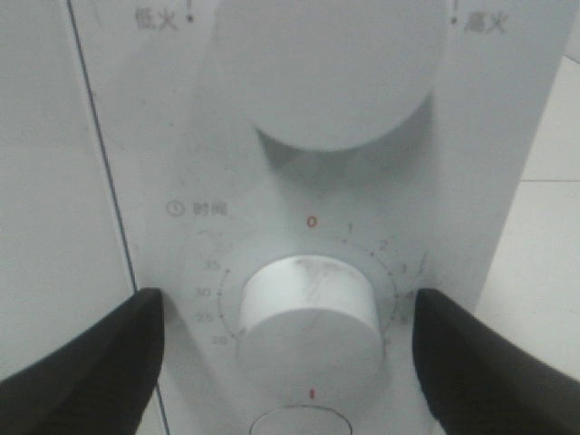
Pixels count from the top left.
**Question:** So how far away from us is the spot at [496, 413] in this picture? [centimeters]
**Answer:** 8.0 cm

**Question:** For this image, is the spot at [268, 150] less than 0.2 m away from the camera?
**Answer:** Yes

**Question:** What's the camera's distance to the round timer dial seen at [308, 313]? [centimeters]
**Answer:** 10.4 cm

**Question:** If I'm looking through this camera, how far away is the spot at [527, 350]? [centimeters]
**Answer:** 25.0 cm

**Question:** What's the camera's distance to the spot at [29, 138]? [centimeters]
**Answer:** 10.0 cm

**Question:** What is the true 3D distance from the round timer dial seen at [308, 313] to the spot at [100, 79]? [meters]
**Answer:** 0.067 m

